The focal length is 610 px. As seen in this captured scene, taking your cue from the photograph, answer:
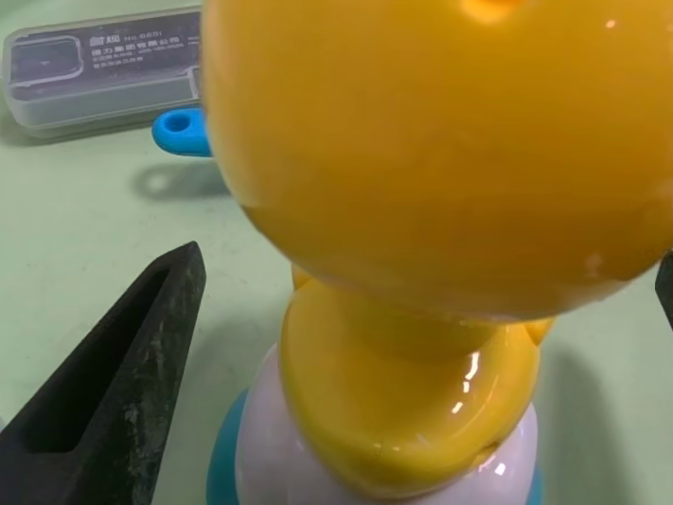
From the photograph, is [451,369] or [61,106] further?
[61,106]

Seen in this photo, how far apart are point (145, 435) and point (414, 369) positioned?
40 millimetres

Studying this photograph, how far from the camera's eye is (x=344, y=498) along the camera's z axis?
87 mm

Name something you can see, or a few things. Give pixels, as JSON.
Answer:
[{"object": "duck toy", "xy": [419, 321]}]

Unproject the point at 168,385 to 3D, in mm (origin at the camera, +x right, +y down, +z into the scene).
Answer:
(-27, 21, 100)

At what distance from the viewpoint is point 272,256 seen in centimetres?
15.7

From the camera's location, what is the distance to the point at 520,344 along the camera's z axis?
0.086 meters

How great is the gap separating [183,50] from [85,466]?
0.141 m

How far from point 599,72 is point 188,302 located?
3.43 inches

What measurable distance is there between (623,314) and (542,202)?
0.121 metres

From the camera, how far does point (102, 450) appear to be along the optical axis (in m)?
0.075

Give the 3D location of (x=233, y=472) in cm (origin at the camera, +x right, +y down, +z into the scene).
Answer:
(-1.7, 3.6, 10.0)

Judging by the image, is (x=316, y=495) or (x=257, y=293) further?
(x=257, y=293)

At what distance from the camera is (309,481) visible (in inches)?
3.49

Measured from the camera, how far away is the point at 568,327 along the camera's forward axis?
0.144 meters

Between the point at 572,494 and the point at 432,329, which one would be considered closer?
the point at 432,329

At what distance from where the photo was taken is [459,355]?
7.9cm

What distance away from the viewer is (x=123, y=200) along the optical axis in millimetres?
168
